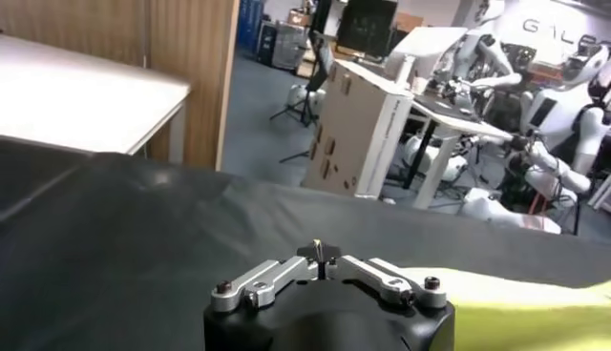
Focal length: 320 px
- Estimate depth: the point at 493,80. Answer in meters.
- About 2.520 meters from the camera.
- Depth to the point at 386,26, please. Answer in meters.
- Maybe 1.985 meters.
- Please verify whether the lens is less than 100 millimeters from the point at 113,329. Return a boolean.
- false
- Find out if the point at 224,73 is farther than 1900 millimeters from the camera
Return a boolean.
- false
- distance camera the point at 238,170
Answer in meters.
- Approximately 2.245 meters.
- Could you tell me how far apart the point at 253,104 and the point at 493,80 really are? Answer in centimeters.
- 243.4 centimeters or so.
